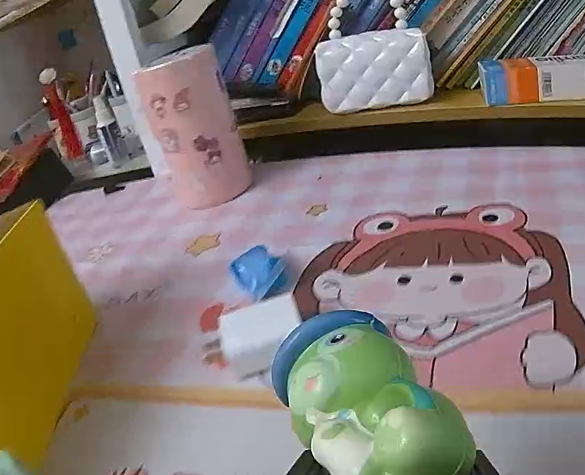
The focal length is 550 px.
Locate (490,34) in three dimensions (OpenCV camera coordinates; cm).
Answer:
(21.1, -23.8, 56.4)

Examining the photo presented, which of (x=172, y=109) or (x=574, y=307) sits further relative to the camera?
(x=172, y=109)

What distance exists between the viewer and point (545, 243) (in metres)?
0.377

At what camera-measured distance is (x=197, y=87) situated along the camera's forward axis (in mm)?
533

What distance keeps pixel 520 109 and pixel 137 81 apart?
0.396m

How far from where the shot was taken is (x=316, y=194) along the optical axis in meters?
0.543

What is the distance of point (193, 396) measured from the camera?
1.095 ft

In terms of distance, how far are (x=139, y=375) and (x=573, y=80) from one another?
0.500 m

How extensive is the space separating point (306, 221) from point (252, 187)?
0.402 ft

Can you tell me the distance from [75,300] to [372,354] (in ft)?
1.145

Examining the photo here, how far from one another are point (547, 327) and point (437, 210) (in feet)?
0.575

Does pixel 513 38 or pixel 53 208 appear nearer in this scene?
pixel 513 38

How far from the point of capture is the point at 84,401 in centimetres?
36.2

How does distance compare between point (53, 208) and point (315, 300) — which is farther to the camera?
point (53, 208)

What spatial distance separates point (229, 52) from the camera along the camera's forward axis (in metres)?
0.700

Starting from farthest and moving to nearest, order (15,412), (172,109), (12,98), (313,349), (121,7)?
(12,98)
(121,7)
(172,109)
(15,412)
(313,349)

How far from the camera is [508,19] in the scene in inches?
21.67

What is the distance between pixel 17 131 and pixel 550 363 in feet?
3.163

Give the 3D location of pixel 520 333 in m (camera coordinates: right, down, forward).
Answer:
(0.136, 0.056, 0.304)

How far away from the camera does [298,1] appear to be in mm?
631

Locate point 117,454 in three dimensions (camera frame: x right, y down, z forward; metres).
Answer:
(-0.112, 0.127, 0.307)

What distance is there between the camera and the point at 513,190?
45.6 cm

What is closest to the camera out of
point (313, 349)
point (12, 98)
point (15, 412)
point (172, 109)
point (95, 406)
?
point (313, 349)
